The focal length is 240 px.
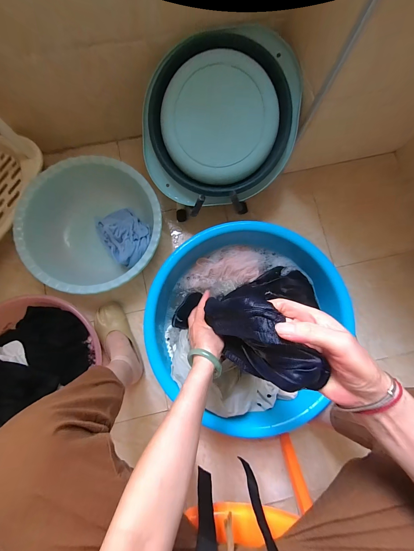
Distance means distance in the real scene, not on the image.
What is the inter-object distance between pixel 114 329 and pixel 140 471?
0.444 metres

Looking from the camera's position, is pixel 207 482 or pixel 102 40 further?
pixel 102 40

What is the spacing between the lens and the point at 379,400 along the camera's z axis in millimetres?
231

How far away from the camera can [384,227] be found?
727 mm

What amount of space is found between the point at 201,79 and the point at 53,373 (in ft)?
2.446

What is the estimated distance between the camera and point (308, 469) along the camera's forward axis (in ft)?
2.221

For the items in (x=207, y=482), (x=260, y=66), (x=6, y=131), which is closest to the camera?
(x=207, y=482)

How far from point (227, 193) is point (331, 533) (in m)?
0.629

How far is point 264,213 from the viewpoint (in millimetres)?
784

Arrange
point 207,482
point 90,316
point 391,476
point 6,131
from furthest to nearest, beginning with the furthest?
point 90,316, point 6,131, point 207,482, point 391,476

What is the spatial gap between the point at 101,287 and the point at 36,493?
0.434 metres

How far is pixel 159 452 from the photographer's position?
31.4 centimetres

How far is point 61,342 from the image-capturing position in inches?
23.49

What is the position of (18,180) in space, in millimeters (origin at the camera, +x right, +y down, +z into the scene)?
(-548, -277, 711)

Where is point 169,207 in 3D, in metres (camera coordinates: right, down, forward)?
(-0.121, -0.221, 0.792)

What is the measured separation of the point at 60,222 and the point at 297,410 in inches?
31.72

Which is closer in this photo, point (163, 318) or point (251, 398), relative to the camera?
point (251, 398)

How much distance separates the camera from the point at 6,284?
0.790 meters

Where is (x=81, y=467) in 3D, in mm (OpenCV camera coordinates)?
(-143, 219, 279)

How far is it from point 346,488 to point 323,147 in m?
0.762

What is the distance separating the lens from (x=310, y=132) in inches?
25.72

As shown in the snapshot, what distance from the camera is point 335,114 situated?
623 millimetres

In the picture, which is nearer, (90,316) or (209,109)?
(209,109)
